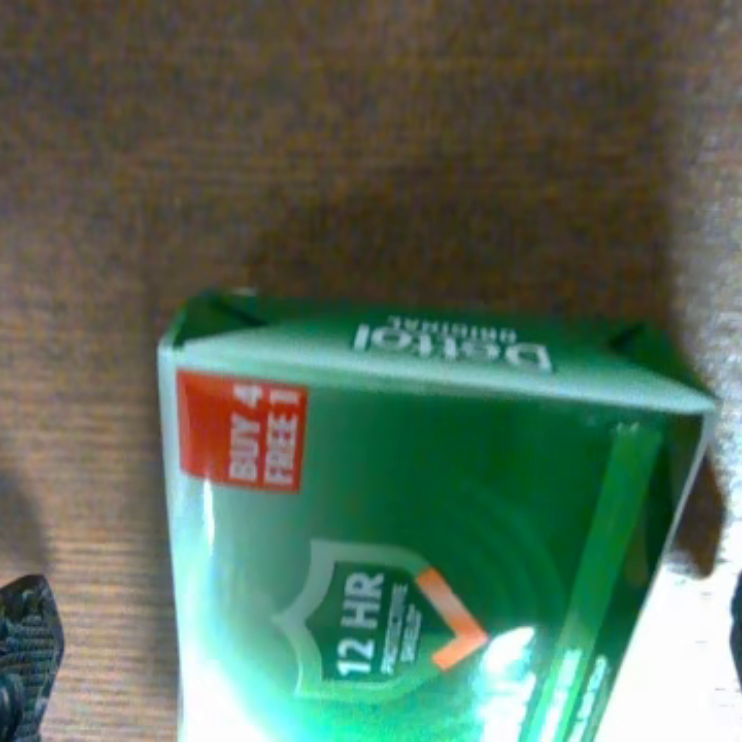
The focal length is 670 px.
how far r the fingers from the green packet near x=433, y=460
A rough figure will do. I'd put it at 4 centimeters.
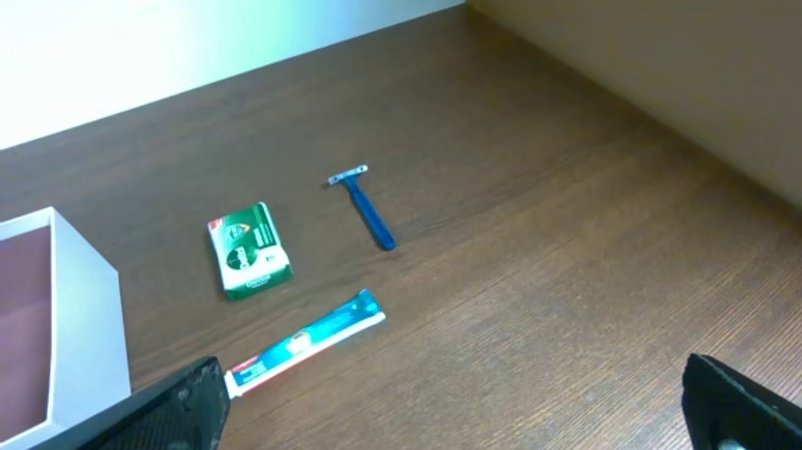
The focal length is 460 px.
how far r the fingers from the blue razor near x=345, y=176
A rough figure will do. I'd put it at 43 centimeters.
